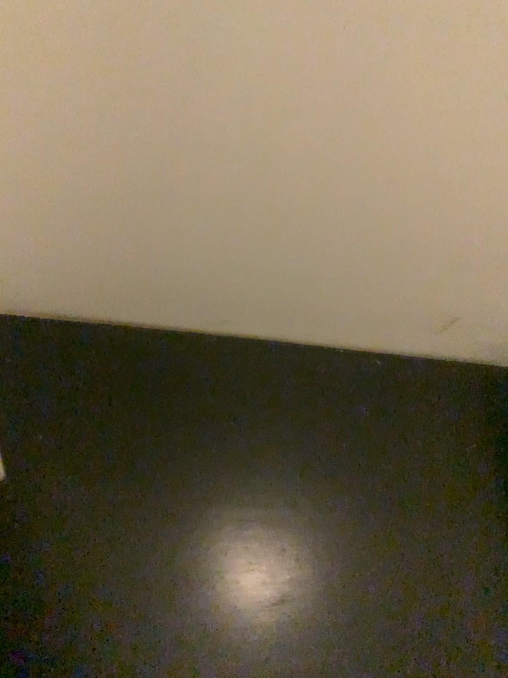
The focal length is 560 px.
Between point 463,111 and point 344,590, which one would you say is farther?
point 344,590

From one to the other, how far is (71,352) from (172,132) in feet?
1.96

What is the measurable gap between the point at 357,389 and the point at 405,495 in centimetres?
27

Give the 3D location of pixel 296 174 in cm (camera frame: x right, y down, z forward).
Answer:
(7, -26, 93)

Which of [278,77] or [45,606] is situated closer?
[278,77]

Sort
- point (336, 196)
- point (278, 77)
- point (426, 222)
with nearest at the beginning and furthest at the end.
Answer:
point (278, 77), point (336, 196), point (426, 222)

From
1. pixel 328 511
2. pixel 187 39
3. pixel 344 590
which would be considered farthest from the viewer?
pixel 328 511

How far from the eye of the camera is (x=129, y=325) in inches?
51.3

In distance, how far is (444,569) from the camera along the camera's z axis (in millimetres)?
1192

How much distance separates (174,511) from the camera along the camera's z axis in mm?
1116

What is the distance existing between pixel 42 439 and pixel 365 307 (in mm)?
747

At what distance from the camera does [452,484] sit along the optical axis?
1301mm

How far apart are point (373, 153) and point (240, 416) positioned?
2.10ft

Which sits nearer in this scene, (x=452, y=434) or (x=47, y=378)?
(x=47, y=378)

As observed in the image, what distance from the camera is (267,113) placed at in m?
0.82

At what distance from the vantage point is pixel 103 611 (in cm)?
99

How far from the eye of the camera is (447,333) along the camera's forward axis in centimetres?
138

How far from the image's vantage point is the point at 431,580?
1.17 m

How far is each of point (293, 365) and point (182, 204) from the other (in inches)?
21.3

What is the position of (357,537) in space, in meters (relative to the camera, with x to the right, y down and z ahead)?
(0.22, 0.43, 1.18)

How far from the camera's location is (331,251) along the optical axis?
1.10 metres

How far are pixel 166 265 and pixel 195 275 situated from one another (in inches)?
2.6

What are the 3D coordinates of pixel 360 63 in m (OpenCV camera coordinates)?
(0.15, -0.36, 0.76)
